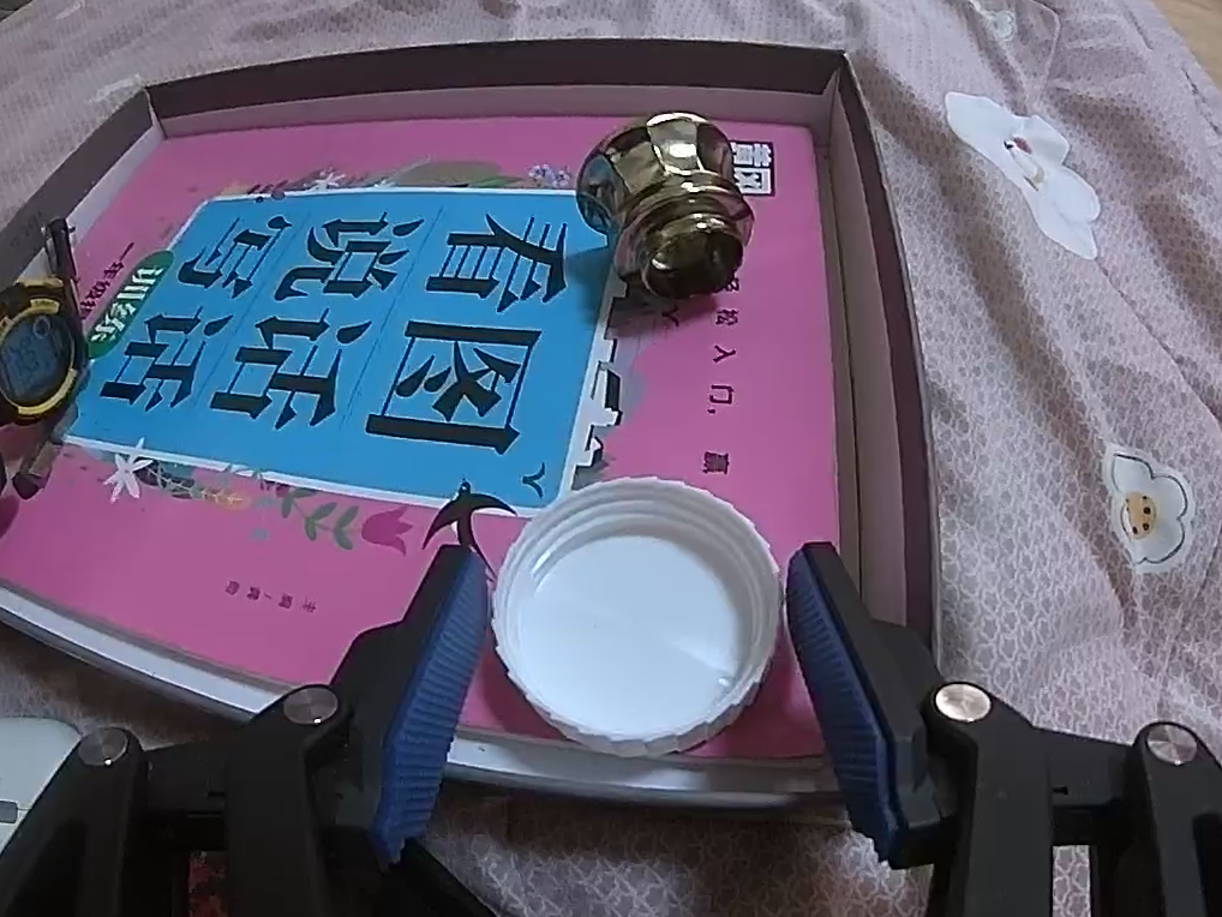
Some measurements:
In a coordinate system for this image where y increases upward, would the white bottle cap at (638, 636) get a lower y value than the brass knob?
Yes.
Sorting the white bottle cap at (638, 636) and the brass knob by pixel row counted from the top, smallest first, which ends up first in the list: the white bottle cap at (638, 636) or the brass knob?
The brass knob.
